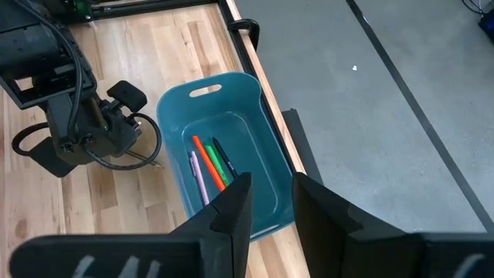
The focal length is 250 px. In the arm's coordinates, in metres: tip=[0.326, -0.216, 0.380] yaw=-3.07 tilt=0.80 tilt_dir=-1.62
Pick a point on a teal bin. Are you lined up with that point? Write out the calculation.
Teal bin: pixel (181, 116)
Where the gripper would land if lowered straight down: (231, 237)
Error right in the image ≈ -0.108 m
Error up in the image ≈ 0.218 m
Image right, in the arm's axes = (cos(yaw), sin(yaw)) = (cos(-3.07), sin(-3.07)) = (-0.997, -0.072)
Image up, in the arm's axes = (-sin(yaw), cos(yaw)) = (0.072, -0.997)
Move = error right · image right + error up · image up = -0.108 · (-0.997, -0.072) + 0.218 · (0.072, -0.997) = (0.123, -0.210) m
Target = tip + move = (0.326, -0.216) + (0.123, -0.210) = (0.449, -0.426) m
Length of the move = √(0.123² + (-0.210)²) = 0.243 m
Lined up (within 0.02 m)? 0.243 ≥ 0.02, so no
